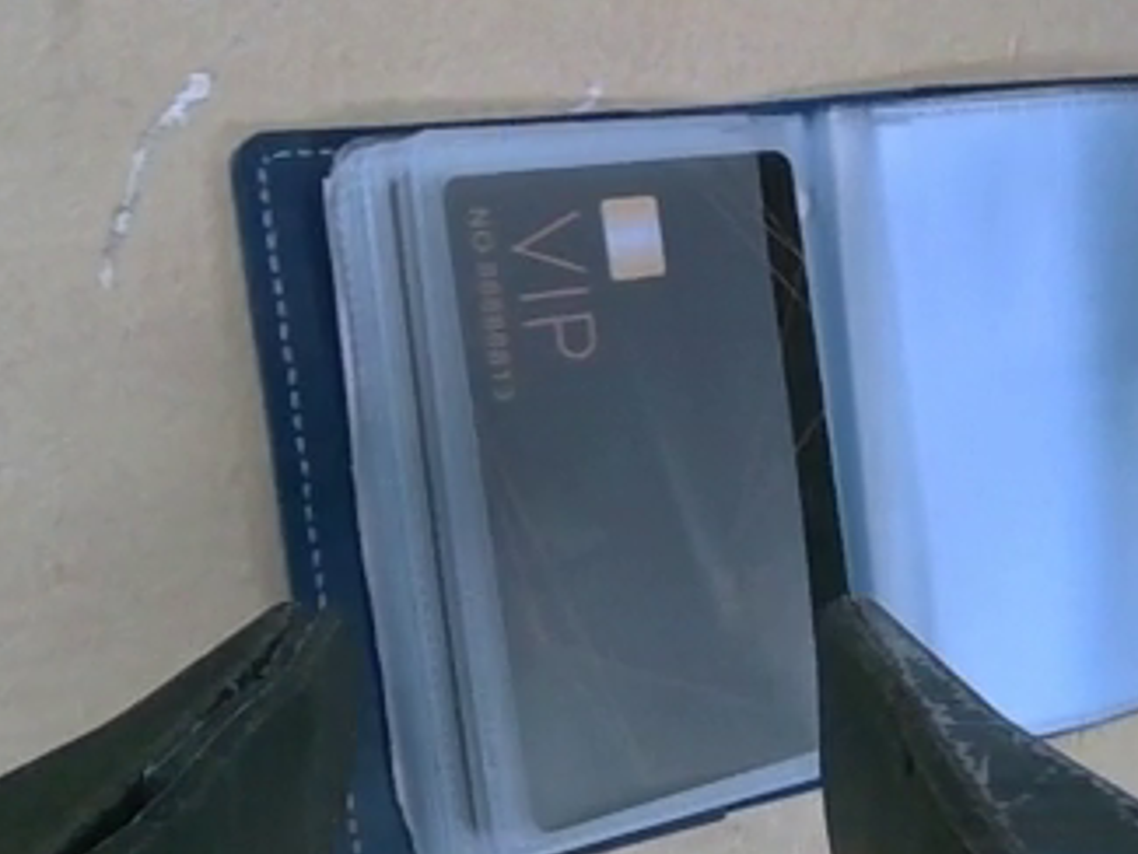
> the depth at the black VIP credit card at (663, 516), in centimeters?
20cm
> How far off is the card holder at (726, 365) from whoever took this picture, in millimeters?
209mm
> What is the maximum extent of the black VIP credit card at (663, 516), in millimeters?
85mm
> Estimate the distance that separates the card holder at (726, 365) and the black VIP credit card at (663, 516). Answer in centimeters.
2cm
